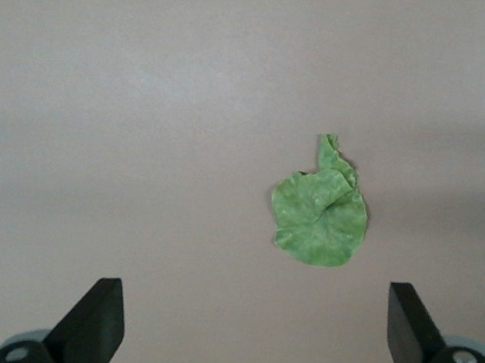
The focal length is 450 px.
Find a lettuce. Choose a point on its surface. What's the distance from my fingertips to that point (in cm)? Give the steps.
Where the fingertips would meet: pixel (256, 304), depth ≈ 16.4 cm
Lettuce: pixel (319, 216), depth ≈ 49.2 cm
Ahead = object depth - fingertip depth = 49.2 - 16.4 = 32.8 cm
Right of the fingertips ≈ 4.8 cm
Down from the fingertips ≈ 2.8 cm
Distance = √(ahead² + right² + down²) = √(32.8² + 4.8² + 2.8²) = 33.3 cm
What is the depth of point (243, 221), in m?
0.511
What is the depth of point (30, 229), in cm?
54.1
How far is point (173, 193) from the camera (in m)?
0.518
